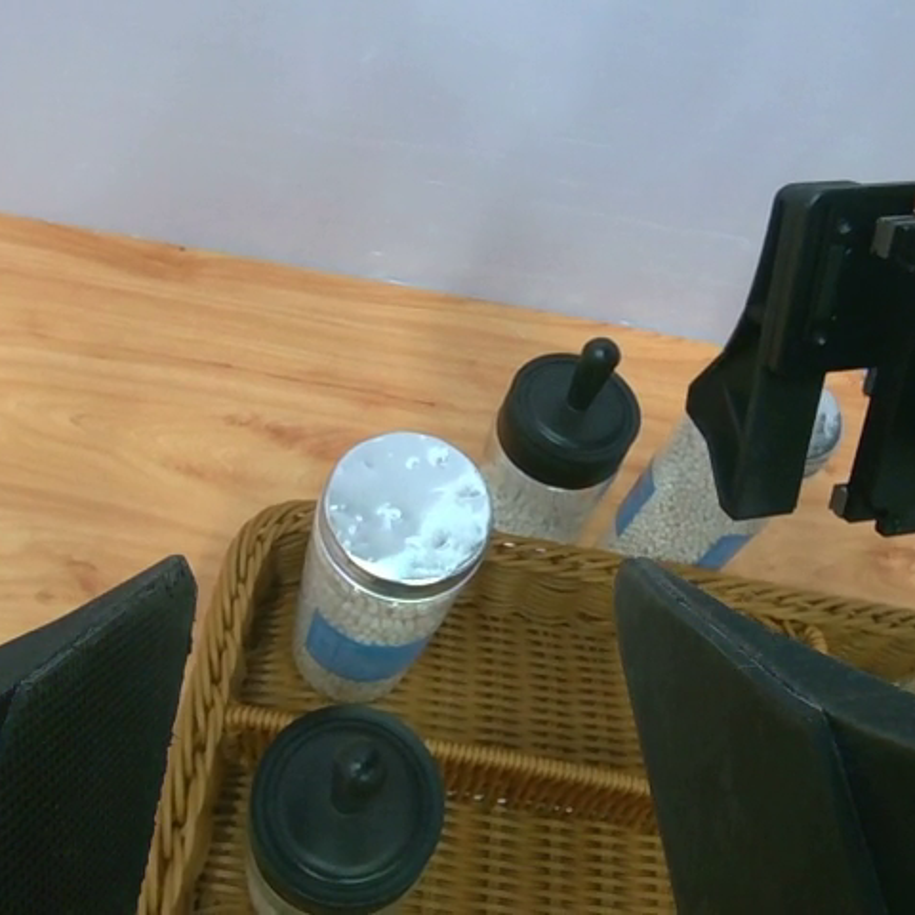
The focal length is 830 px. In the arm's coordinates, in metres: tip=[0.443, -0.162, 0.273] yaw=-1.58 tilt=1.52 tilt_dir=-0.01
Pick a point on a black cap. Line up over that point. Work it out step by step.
Black cap: pixel (345, 809)
Going straight down, the gripper lands at: (349, 769)
Gap right in the picture ≈ 0.000 m
Gap up in the picture ≈ -0.008 m
Picture right, in the arm's axes = (cos(yaw), sin(yaw)) = (cos(-1.58), sin(-1.58)) = (-0.009, -1.000)
Picture up, in the arm's axes = (-sin(yaw), cos(yaw)) = (1.000, -0.009)
Move = gap right × picture right + gap up × picture up = 0.000 × (-0.009, -1.000) + (-0.008) × (1.000, -0.009) = (-0.008, 0.000) m
Goal = tip + move = (0.443, -0.162) + (-0.008, 0.000) = (0.435, -0.162) m
Length of the move = √((-0.008)² + 0.000²) = 0.008 m
Lined up already (within 0.02 m)? 0.008 < 0.02, so yes
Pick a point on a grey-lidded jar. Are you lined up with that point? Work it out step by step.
Grey-lidded jar: pixel (401, 513)
Going straight down, the gripper lands at: (349, 769)
Gap right in the picture ≈ 0.009 m
Gap up in the picture ≈ 0.073 m
Picture right, in the arm's axes = (cos(yaw), sin(yaw)) = (cos(-1.58), sin(-1.58)) = (-0.009, -1.000)
Picture up, in the arm's axes = (-sin(yaw), cos(yaw)) = (1.000, -0.009)
Move = gap right × picture right + gap up × picture up = 0.009 × (-0.009, -1.000) + 0.073 × (1.000, -0.009) = (0.073, -0.010) m
Goal = tip + move = (0.443, -0.162) + (0.073, -0.010) = (0.516, -0.172) m
Length of the move = √(0.073² + (-0.010)²) = 0.074 m
Lined up (within 0.02 m)? 0.074 ≥ 0.02, so no
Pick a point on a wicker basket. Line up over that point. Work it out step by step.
Wicker basket: pixel (513, 696)
Going straight down, the gripper lands at: (349, 769)
Gap right in the picture ≈ 0.086 m
Gap up in the picture ≈ 0.078 m
Picture right, in the arm's axes = (cos(yaw), sin(yaw)) = (cos(-1.58), sin(-1.58)) = (-0.009, -1.000)
Picture up, in the arm's axes = (-sin(yaw), cos(yaw)) = (1.000, -0.009)
Move = gap right × picture right + gap up × picture up = 0.086 × (-0.009, -1.000) + 0.078 × (1.000, -0.009) = (0.077, -0.087) m
Goal = tip + move = (0.443, -0.162) + (0.077, -0.087) = (0.520, -0.249) m
Length of the move = √(0.077² + (-0.087)²) = 0.116 m
Lined up already (within 0.02 m)? 0.116 ≥ 0.02, so no
